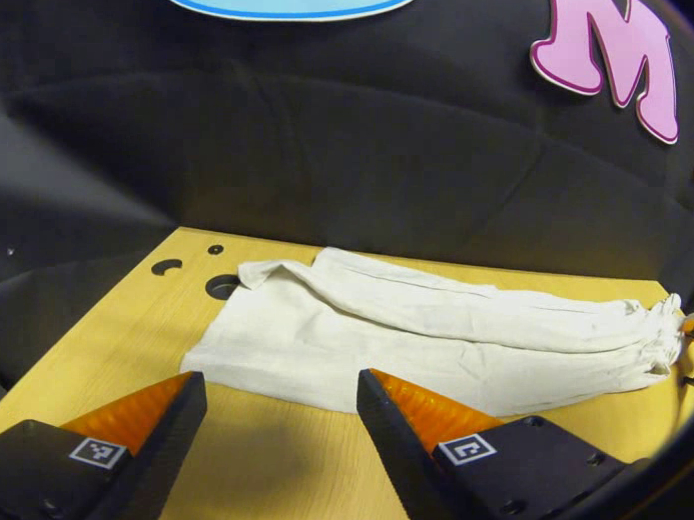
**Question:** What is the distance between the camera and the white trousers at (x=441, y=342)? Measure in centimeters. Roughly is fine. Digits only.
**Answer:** 33

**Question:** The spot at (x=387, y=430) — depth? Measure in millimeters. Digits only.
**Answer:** 109

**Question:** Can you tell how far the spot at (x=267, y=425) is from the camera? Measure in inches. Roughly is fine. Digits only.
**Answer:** 8

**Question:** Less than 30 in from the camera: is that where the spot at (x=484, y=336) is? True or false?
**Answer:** true

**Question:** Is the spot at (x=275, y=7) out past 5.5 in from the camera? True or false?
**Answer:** true

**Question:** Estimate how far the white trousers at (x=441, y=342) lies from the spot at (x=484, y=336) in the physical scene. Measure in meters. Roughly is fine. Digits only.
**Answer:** 0.06

